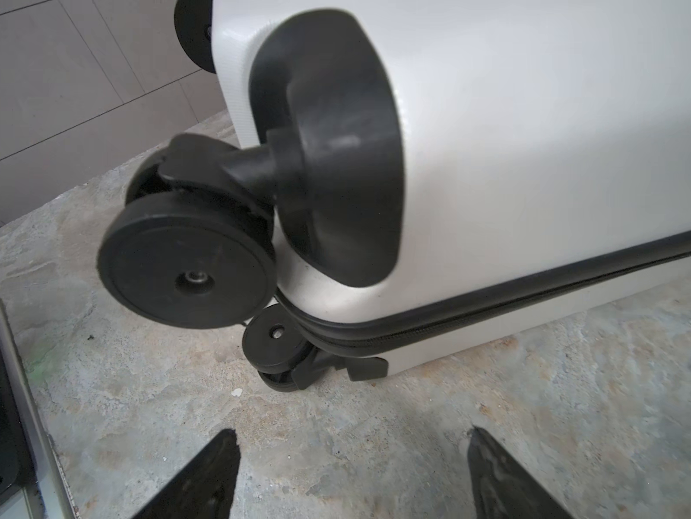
Prompt: How far does the camera sit from point <670, 191>? Report lengths in centimetres.
Response: 12.1

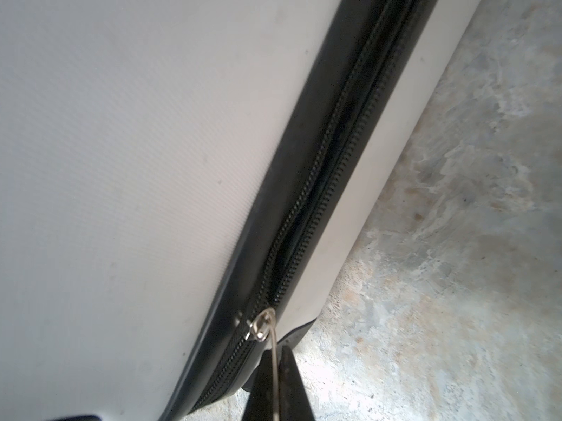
Prompt: How far does the camera sit from point <397, 327>? Report lengths in centimetres.
Response: 16.3

